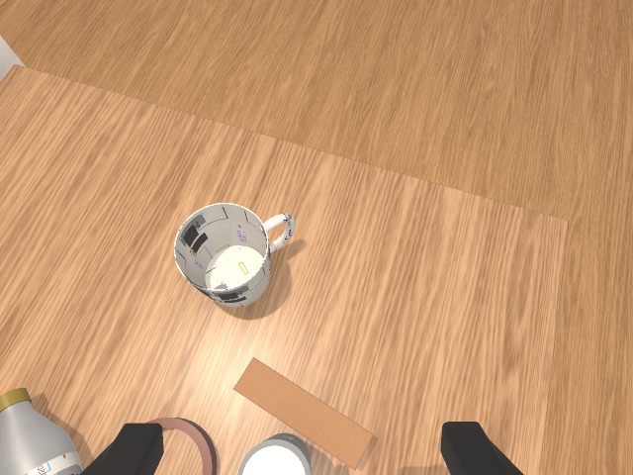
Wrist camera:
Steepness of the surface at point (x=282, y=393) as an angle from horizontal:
0 degrees
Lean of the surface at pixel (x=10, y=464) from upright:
85 degrees
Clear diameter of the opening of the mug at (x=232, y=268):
3.3 in
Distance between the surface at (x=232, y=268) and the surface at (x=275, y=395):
6.2 in
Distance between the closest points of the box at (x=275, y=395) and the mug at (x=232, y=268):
2.3 in
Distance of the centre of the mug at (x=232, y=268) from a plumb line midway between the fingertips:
6.8 in
